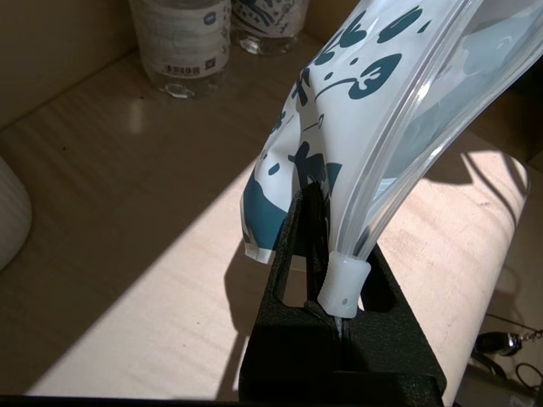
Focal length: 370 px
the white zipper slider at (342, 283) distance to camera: 3 inches
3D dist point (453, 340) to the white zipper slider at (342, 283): 8 inches
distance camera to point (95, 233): 9 inches
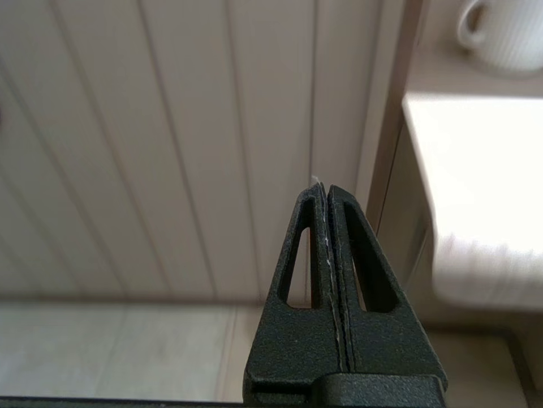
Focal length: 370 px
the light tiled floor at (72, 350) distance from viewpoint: 32 inches
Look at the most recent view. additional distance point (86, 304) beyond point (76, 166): 9 inches
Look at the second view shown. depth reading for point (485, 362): 33 inches
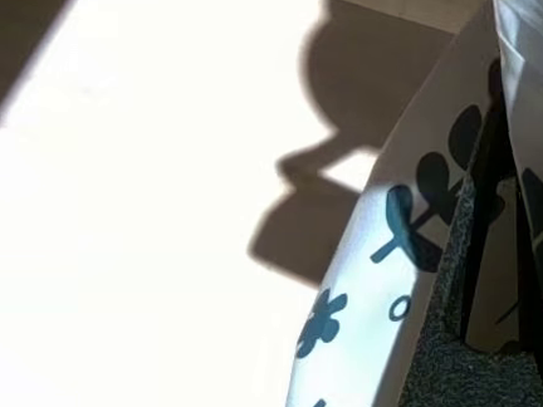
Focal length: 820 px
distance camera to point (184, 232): 11 inches
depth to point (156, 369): 10 inches
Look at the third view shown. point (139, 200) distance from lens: 11 inches
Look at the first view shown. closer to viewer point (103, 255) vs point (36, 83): point (103, 255)
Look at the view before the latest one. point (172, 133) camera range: 23 inches
